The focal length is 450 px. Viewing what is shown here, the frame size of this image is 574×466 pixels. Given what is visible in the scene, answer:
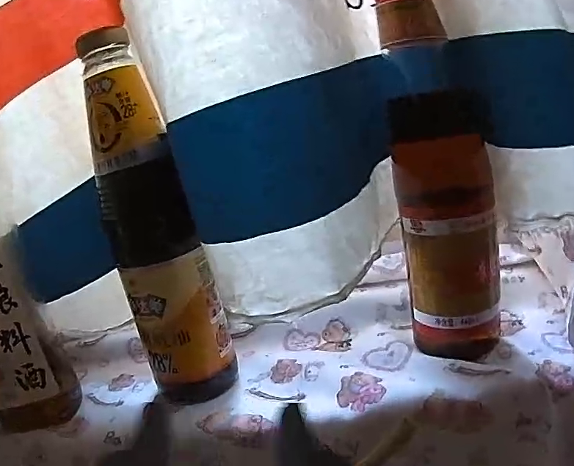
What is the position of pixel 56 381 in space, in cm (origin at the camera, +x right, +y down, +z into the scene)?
(-16.1, 10.2, 27.4)

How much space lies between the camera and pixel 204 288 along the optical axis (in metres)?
0.272

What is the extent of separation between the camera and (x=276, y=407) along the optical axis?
26.1 centimetres

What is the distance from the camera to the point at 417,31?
0.237 metres

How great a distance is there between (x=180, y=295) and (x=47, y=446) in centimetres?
14.8

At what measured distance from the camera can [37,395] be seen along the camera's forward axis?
266 millimetres

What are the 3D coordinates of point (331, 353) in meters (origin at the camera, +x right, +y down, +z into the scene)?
(0.032, 0.084, 0.308)

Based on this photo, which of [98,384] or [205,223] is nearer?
[205,223]

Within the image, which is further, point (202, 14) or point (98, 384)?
point (98, 384)

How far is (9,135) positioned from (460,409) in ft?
1.102

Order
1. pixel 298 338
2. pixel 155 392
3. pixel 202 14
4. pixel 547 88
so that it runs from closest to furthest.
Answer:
pixel 202 14 < pixel 547 88 < pixel 155 392 < pixel 298 338

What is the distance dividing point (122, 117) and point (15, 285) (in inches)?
5.14

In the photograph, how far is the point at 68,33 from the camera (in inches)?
9.83

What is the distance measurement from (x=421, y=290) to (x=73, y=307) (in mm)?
249

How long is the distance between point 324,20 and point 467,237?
0.143 metres

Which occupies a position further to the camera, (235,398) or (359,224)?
(235,398)

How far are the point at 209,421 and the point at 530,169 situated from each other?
24.4cm

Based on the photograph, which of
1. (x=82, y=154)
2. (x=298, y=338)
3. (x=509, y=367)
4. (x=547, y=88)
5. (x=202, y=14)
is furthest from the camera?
(x=298, y=338)

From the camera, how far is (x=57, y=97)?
0.259m

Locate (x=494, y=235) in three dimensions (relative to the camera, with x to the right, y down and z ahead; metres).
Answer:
(0.127, -0.002, 0.255)

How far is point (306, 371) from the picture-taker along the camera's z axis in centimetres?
29.1

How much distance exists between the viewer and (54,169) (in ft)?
0.893

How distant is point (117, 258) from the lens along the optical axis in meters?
0.263
